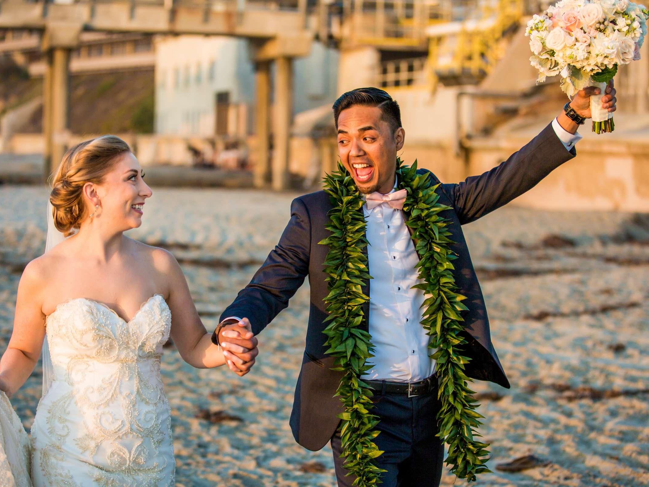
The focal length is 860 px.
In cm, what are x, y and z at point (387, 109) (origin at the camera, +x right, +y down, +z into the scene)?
(26, -55, 356)

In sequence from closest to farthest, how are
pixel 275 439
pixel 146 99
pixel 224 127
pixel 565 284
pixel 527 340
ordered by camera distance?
pixel 275 439
pixel 527 340
pixel 565 284
pixel 224 127
pixel 146 99

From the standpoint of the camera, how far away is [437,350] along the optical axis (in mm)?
3500

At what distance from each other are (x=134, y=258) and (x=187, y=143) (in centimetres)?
4747

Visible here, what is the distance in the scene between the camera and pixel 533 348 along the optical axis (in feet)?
31.2

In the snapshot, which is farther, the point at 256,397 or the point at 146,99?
the point at 146,99

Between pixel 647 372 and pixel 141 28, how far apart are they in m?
24.1

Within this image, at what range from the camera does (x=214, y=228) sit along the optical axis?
60.2 feet

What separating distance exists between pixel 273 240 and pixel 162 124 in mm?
44792

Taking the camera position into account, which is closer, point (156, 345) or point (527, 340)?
point (156, 345)

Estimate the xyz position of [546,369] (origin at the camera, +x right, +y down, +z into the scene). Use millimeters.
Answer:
(2222, 1258, 8634)

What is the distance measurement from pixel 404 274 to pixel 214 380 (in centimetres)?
502

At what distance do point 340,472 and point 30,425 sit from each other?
3.89 metres

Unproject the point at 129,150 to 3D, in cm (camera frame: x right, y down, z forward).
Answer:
(-82, -39, 360)

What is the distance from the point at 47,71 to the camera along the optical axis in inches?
1162

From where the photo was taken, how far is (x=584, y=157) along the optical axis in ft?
70.4

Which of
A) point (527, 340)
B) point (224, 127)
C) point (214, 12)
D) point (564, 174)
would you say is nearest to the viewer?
point (527, 340)

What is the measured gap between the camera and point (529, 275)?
14.5 metres

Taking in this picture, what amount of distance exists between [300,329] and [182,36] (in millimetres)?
51856

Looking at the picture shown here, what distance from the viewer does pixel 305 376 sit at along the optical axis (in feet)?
11.6

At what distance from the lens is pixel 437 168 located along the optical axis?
26698 mm

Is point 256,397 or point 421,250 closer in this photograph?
point 421,250

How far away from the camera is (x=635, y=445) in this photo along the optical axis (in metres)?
6.31
